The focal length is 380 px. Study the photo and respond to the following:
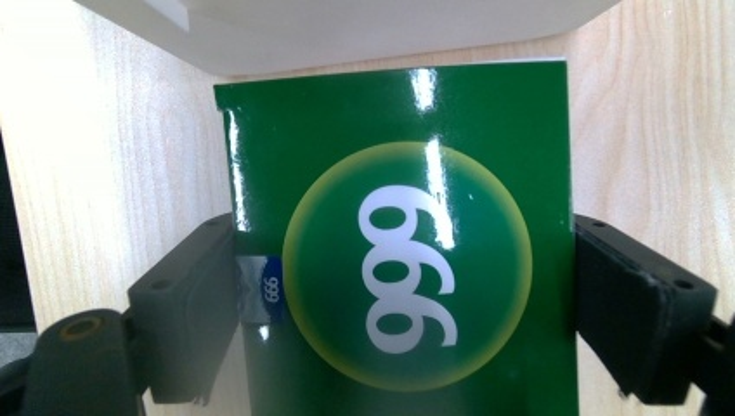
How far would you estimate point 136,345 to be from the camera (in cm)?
6.4

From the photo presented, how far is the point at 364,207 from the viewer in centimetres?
7.8

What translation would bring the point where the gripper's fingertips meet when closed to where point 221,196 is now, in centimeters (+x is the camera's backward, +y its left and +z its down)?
(-4.5, 7.0, -1.1)

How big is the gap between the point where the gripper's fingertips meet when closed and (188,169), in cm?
9.8

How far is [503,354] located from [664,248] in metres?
0.116

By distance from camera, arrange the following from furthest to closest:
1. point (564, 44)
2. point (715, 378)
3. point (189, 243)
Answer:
point (564, 44) → point (189, 243) → point (715, 378)

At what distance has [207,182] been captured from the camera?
157 mm

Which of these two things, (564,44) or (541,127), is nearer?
(541,127)

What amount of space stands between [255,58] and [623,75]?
140mm

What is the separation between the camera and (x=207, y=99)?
0.154 m

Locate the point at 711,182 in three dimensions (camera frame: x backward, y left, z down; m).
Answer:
(-0.148, -0.136, -0.010)

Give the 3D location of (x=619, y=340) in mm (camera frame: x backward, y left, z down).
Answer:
(-70, -48, 25)

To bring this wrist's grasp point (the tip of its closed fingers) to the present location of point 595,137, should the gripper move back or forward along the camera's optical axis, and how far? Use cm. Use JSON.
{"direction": "forward", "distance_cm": 3.7}

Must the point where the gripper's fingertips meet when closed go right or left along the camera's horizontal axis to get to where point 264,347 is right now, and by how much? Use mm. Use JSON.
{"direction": "left", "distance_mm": 32}

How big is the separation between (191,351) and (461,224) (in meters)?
0.056

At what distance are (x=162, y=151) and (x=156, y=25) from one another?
0.078 meters

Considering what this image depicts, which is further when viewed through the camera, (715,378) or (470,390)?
(470,390)

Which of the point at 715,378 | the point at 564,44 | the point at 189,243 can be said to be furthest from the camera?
the point at 564,44

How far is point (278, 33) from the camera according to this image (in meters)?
0.105

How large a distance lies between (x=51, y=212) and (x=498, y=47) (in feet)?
0.654

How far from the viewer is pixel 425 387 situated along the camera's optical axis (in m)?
0.081

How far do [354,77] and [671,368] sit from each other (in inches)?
3.07

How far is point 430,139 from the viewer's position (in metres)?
0.077

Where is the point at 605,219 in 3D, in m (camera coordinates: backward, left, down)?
(-0.152, -0.097, 0.005)

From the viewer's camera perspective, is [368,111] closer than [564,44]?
Yes

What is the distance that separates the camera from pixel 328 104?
0.258 feet

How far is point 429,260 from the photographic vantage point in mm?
78
